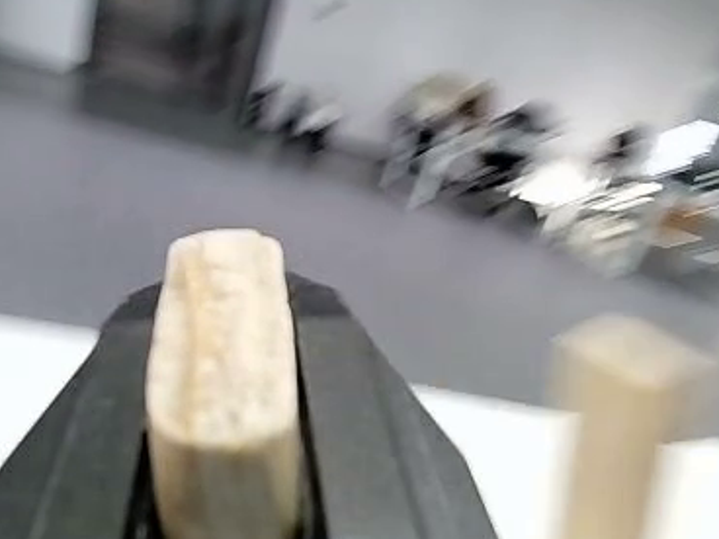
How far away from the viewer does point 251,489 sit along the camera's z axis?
57mm

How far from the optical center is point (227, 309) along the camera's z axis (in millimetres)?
70

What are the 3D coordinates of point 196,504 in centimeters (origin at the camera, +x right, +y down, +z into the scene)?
(-1.6, 2.4, 5.7)

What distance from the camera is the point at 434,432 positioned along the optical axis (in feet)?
0.20

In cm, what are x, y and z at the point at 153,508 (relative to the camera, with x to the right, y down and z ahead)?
(-2.0, 2.4, 5.6)

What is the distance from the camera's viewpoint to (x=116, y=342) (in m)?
0.07

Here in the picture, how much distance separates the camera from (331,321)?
74 millimetres

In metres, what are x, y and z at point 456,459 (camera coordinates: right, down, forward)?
(0.009, 0.019, 0.060)

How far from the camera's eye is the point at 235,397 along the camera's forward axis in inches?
2.34

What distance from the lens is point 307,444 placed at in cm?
6.0

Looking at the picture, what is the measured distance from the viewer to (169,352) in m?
0.06

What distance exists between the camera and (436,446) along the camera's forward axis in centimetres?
6.1
